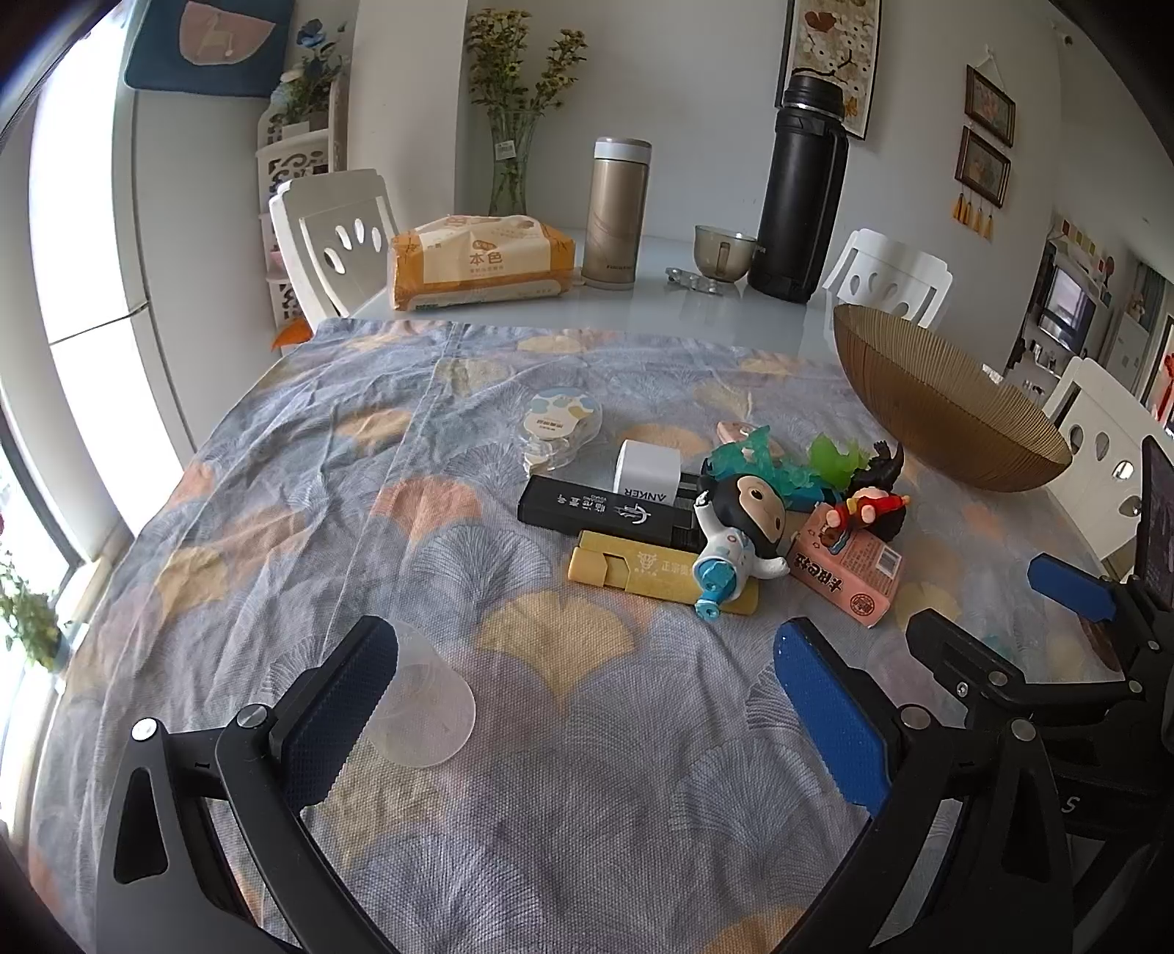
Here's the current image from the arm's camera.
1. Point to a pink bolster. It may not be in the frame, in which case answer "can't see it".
can't see it
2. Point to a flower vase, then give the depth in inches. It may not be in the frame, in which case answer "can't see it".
x=509, y=158, 30.1 inches
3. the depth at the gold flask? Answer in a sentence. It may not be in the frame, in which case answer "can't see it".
It's roughly 18.4 inches from the lens.
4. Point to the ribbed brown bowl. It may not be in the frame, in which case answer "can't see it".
x=946, y=410
